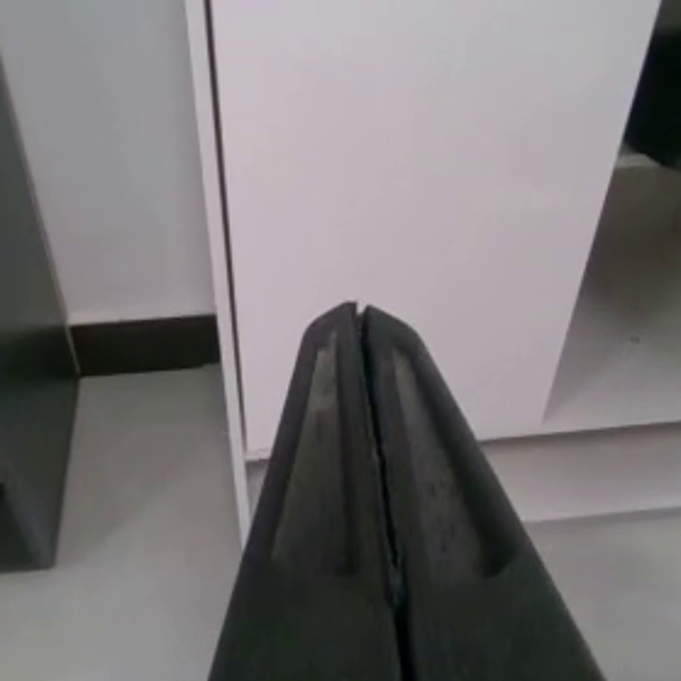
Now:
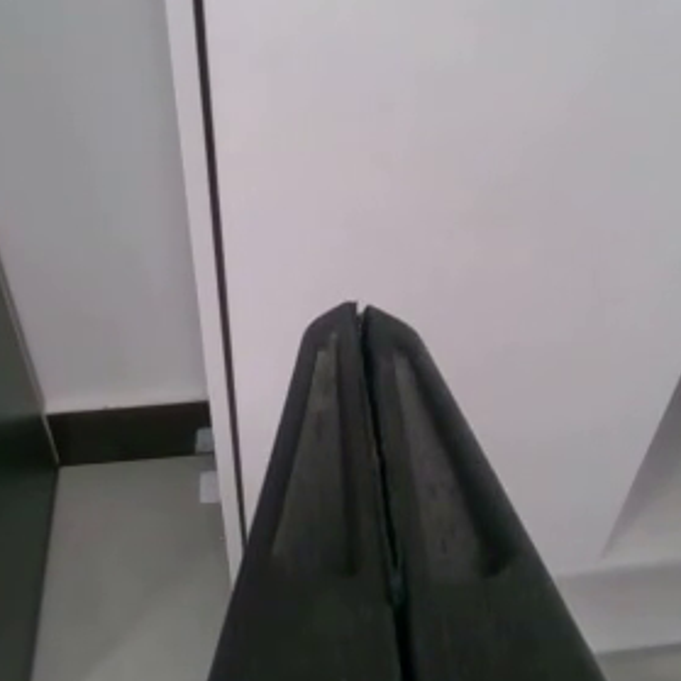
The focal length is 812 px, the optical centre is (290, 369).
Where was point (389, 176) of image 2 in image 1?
[346, 48]
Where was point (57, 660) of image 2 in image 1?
[81, 528]
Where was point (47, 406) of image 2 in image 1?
[70, 318]
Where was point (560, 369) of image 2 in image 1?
[493, 225]
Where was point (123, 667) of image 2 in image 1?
[139, 533]
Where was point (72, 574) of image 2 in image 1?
[93, 462]
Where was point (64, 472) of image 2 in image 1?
[84, 382]
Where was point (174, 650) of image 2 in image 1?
[183, 520]
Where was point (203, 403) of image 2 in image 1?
[211, 318]
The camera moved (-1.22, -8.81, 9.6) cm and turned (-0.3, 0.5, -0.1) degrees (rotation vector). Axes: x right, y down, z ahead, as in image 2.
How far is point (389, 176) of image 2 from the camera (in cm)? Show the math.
Match in image 1: (346, 48)
Lens distortion: small
Without the rotation = (346, 48) rotated by (0.3, -0.5, 0.1) degrees = (340, 43)
Parallax in y = 43 − 176 = -133 px
Pixels from centre = 43 − 369 = -326 px
Depth = (focal length × move down − pixels from centre × move ahead) / parallax = (812 × (-8.81) − (-326) × 9.6) / (-133) = (-7153.72 − (-3129.6)) / (-133) = -4024.12 / (-133) = 30.3 cm
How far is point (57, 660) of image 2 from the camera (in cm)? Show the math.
Match in image 1: (81, 528)
Lens distortion: small
Without the rotation = (81, 528) rotated by (0.3, -0.5, 0.1) degrees = (73, 524)
Parallax in y = 524 − 660 = -136 px
Pixels from centre = 524 − 369 = 155 px
Depth = (focal length × move down − pixels from centre × move ahead) / parallax = (812 × (-8.81) − 155 × 9.6) / (-136) = (-7153.72 − 1488) / (-136) = -8641.72 / (-136) = 63.5 cm
